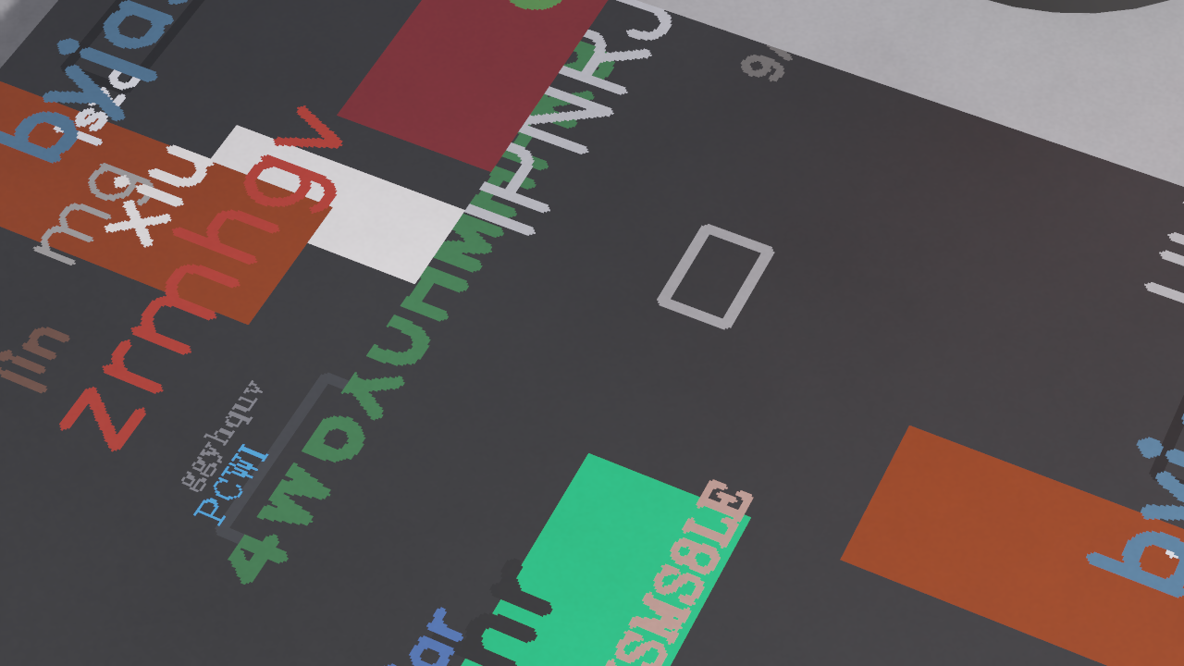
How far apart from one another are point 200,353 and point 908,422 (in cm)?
10.0

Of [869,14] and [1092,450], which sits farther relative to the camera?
[869,14]

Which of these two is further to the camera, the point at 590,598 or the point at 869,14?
the point at 869,14

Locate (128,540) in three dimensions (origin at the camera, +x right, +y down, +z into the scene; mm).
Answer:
(-62, 28, 356)

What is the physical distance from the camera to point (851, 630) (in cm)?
34.6

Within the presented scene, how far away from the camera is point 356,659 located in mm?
344

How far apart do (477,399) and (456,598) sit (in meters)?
0.033

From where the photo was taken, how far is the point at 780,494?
359 millimetres

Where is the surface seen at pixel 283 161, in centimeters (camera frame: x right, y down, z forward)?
(-4.6, -2.6, 39.7)

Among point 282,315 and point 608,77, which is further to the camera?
point 608,77

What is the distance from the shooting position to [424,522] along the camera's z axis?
35.7 centimetres

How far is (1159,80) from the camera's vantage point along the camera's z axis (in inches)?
16.49

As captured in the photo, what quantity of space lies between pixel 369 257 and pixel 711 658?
0.271ft

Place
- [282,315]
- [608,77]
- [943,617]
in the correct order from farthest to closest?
[608,77]
[282,315]
[943,617]

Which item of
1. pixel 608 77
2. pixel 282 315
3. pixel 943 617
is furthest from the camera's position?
pixel 608 77

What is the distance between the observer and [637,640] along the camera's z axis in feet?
1.134

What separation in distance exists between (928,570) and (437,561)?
6.5 cm

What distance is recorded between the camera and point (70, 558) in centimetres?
35.5

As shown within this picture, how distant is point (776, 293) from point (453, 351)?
47 millimetres

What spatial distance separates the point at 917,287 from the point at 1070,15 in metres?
0.072

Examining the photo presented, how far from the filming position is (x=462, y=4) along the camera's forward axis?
1.367ft

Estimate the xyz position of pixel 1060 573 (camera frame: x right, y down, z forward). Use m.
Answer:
(0.062, 0.032, 0.351)

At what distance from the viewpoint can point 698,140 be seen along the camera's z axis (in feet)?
1.308
